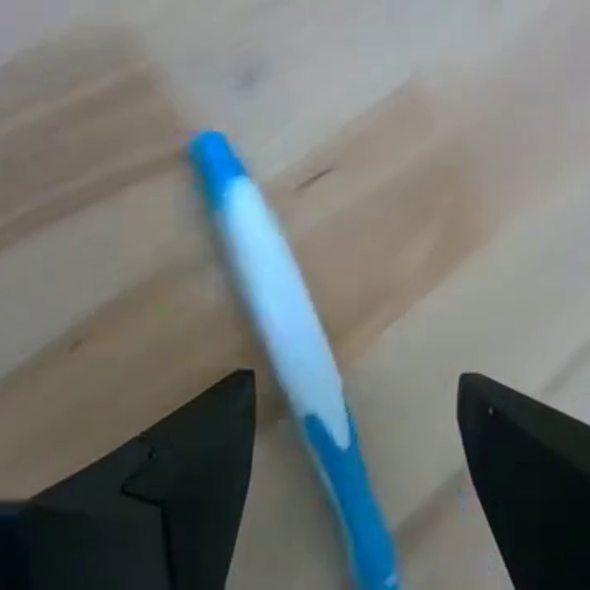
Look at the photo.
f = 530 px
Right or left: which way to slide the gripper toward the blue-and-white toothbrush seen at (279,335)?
left
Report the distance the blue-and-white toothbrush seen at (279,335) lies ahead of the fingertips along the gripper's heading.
6 mm
